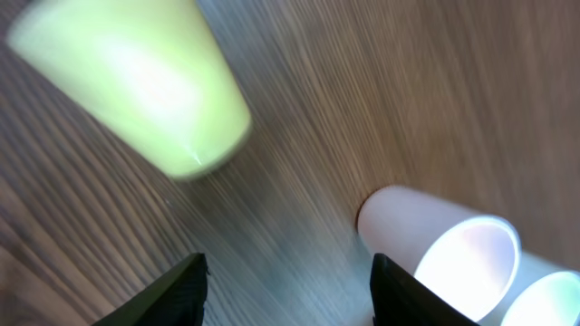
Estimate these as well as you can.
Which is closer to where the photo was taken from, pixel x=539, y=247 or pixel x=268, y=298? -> Closer: pixel x=268, y=298
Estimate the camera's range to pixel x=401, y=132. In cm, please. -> 22.9 centimeters, roughly.
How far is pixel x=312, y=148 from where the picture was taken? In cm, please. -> It's roughly 21.3 centimeters from the lens.
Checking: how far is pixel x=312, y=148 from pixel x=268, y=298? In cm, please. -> I get 12.9 centimeters.
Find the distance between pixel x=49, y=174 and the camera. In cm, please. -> Close to 17.5 centimeters.
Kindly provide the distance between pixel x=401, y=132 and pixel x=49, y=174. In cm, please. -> Looks like 23.9 centimeters.
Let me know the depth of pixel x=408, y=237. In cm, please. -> About 17.1 centimeters from the camera.
